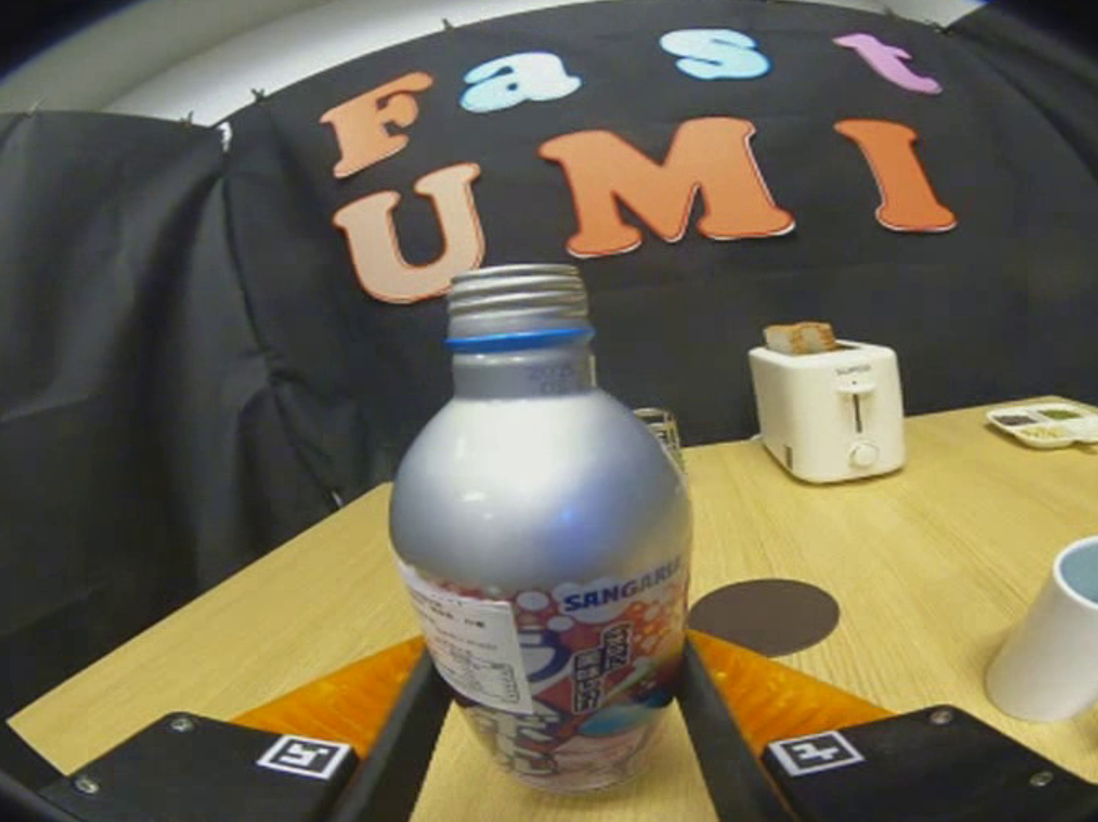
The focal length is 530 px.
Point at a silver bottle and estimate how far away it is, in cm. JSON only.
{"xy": [540, 499], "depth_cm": 8.9}
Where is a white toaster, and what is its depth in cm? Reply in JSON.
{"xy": [829, 411], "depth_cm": 48.6}
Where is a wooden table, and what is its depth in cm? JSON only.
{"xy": [922, 532], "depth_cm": 35.9}
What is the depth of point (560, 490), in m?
0.09
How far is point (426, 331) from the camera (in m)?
1.06
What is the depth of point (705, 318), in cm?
84.3
